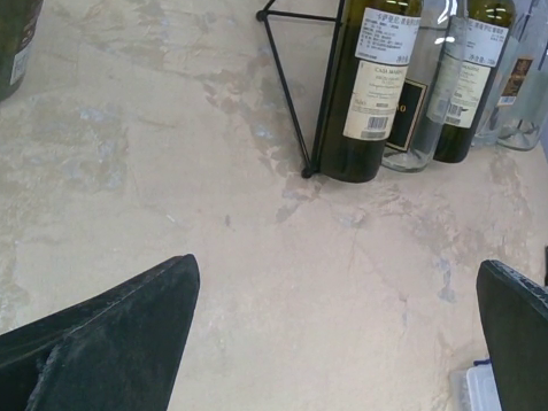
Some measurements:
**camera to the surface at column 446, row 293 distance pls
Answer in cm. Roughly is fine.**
around 60cm

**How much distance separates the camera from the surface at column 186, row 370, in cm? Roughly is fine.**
around 43cm

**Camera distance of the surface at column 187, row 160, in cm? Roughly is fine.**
around 48cm

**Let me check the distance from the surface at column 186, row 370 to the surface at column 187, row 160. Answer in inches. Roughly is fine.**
around 7in

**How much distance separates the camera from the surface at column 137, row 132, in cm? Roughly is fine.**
around 47cm

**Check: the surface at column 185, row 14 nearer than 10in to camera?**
no

